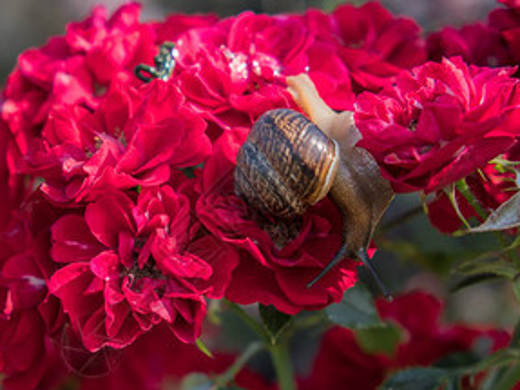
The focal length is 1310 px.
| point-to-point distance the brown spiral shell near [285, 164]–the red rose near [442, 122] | 40 mm |
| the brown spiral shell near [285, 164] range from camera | 312 mm |
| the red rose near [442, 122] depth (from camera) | 317 mm |
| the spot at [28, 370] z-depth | 359 mm |
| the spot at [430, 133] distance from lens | 317 mm |
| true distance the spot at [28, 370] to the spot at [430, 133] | 126 mm |
